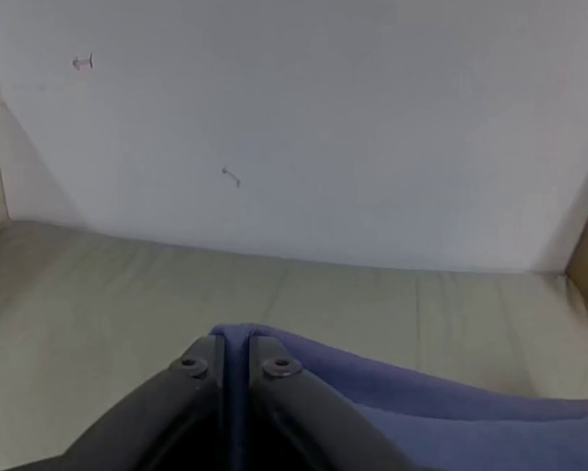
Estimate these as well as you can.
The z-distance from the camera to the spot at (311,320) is 0.745 m.
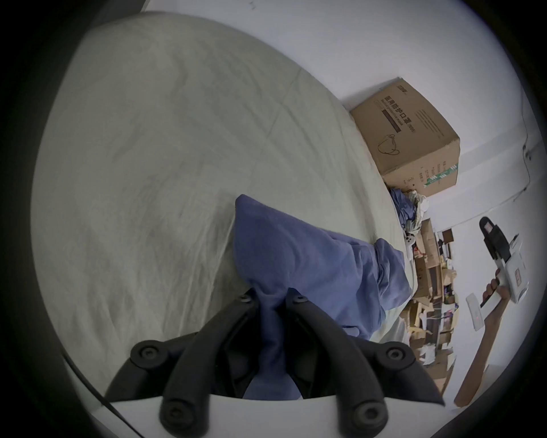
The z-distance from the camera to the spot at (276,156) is 0.193 m.
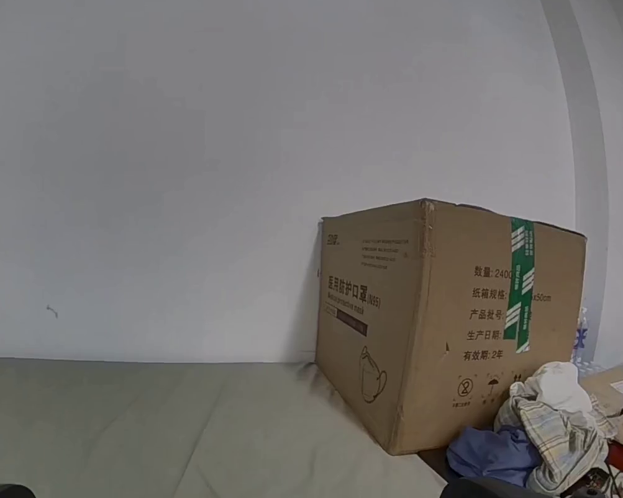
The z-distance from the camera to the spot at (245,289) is 1.147 m.
